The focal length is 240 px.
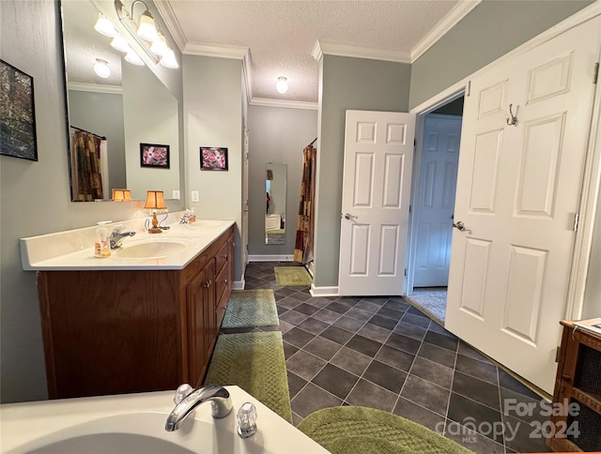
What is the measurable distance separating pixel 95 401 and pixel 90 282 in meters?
0.45

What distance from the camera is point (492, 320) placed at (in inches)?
67.7

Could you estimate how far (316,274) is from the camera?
110 inches

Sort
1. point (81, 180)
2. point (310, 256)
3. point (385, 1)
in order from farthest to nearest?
point (310, 256) > point (385, 1) > point (81, 180)

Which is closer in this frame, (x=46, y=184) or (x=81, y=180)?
(x=46, y=184)

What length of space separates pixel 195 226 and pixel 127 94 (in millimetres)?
1114

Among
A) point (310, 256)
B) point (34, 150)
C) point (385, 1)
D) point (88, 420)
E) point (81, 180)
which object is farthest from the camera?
point (310, 256)

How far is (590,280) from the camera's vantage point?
1.23 m

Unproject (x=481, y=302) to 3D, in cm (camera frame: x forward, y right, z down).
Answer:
(181, 136, 57)

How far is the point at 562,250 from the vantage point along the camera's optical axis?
132cm

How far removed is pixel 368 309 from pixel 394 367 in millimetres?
904

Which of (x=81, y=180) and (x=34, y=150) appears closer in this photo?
(x=34, y=150)

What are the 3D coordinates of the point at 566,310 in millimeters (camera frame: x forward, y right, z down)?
(1300, 1434, 448)

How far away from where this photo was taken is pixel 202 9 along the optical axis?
208 centimetres

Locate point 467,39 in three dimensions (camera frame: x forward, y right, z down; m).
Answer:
(1.95, 1.35, -1.52)

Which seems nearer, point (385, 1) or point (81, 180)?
point (81, 180)

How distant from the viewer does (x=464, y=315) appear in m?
1.95

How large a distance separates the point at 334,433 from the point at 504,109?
221 cm

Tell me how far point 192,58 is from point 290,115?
186 cm

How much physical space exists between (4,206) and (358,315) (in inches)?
95.5

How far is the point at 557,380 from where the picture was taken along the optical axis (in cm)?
113

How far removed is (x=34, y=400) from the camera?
3.30 ft

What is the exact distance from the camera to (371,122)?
2.58 metres
